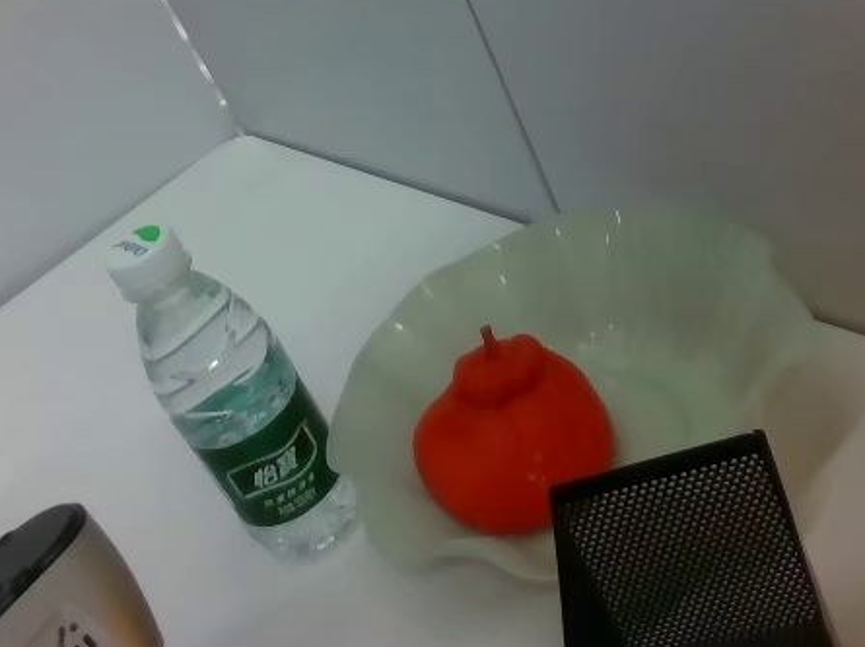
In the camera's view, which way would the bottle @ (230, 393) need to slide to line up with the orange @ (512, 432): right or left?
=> right
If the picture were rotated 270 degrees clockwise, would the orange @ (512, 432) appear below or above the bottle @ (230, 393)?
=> above
